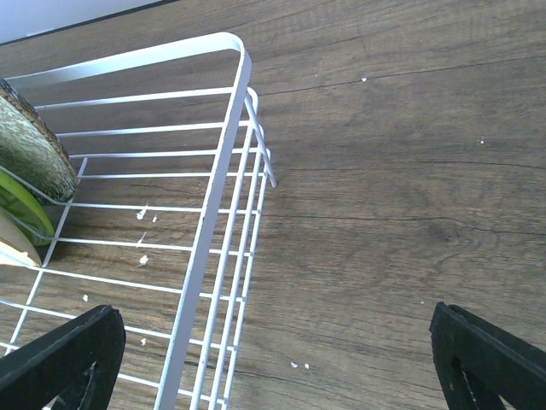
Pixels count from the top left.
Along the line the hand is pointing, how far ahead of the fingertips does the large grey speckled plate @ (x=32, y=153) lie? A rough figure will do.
7 in.

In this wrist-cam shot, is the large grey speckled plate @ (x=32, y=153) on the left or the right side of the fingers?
Left.

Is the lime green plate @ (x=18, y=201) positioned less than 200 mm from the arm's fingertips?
No.

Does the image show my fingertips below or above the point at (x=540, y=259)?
Below.

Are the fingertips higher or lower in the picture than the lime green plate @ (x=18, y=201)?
Lower.

